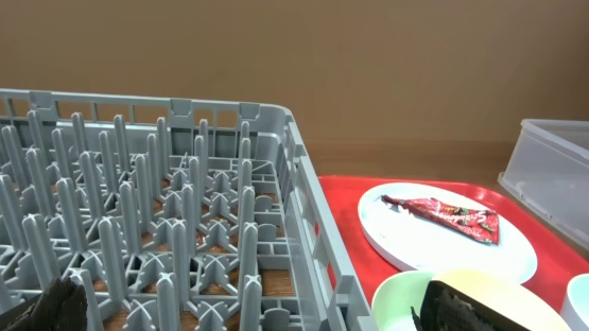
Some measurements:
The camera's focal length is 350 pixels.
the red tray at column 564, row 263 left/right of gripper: right
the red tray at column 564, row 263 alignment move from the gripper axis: right 34.2 centimeters / down 17.8 centimeters
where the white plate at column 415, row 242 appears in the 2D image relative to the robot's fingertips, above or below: above
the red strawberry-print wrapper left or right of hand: right
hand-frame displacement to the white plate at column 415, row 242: right 18.2 centimeters / down 16.4 centimeters / forward 24.6 centimeters
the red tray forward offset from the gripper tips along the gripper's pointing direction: 22.6 centimeters
